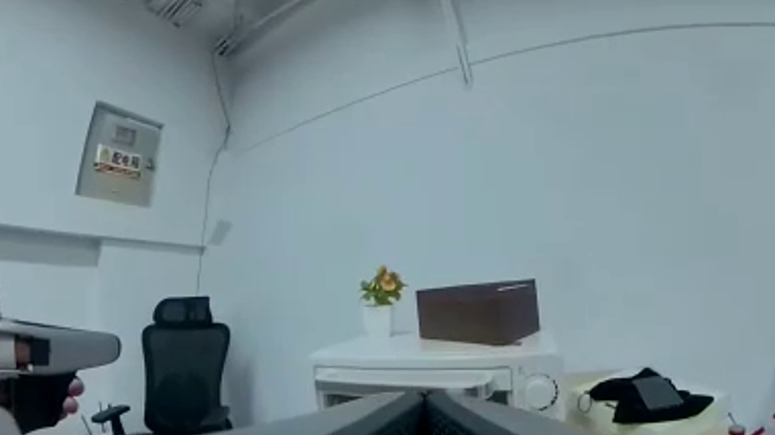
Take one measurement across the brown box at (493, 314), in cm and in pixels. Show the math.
True span ≈ 21.9 cm
Endpoints: (420, 321), (538, 310)
Span in the image = √((538 - 420)² + (321 - 310)²) = 119 px
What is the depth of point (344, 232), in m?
1.47
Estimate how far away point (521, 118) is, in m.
1.23
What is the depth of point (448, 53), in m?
1.38
